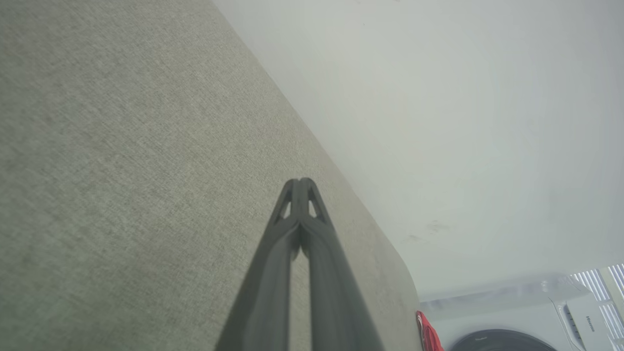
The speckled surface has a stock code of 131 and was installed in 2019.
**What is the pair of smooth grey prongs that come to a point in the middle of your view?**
They are the fingers of my gripper.

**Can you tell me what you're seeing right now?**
I see my grey gripper over a greyish-beige speckled surface, with a pale wall beyond it and something red, a dark rounded shape and bright slats in the lower right.

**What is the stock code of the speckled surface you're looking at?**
131

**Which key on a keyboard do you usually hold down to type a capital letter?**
The Shift key

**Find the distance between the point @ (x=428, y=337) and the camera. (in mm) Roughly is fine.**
521

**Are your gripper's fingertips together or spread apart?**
My fingertips are together.

